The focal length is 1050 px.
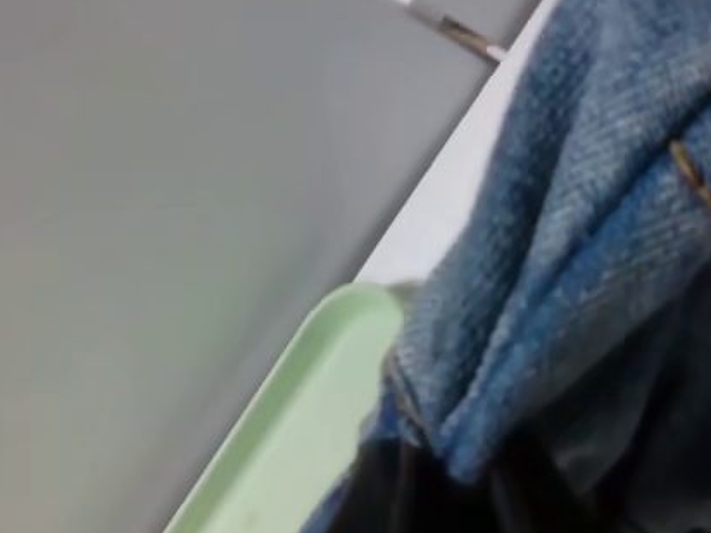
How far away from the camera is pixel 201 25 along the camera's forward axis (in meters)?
0.28

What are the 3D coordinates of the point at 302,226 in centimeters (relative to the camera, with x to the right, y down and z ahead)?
(-1.7, -1.3, 33.1)

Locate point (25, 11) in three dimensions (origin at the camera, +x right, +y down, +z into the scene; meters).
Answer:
(-0.080, -0.062, 0.261)

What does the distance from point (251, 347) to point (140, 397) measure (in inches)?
1.55

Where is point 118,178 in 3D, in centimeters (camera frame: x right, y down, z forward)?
(-6.6, -2.5, 29.7)

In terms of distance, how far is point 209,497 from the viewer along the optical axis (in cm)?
36.0

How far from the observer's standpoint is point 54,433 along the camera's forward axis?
350 millimetres

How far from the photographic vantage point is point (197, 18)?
275 millimetres

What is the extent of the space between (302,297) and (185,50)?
0.10 meters

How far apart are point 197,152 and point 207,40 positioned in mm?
35

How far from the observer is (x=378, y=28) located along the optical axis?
297mm

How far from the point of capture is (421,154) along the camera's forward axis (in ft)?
1.08

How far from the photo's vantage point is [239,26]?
0.28 meters

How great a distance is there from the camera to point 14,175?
28.9 cm

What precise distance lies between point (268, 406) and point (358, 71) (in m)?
0.11

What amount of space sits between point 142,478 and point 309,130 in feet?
0.48

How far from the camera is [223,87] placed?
11.41 inches

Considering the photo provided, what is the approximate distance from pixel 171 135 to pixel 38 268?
57 millimetres
